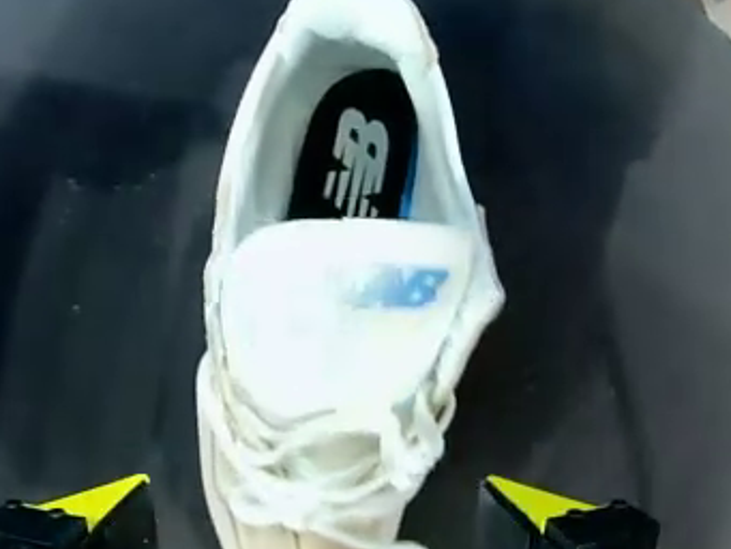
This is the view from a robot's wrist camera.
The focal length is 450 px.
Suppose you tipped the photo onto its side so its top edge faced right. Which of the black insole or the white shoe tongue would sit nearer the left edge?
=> the white shoe tongue
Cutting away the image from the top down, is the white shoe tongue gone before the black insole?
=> no
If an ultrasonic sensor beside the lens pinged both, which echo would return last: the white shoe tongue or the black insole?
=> the black insole
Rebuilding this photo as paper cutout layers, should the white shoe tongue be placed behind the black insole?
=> no
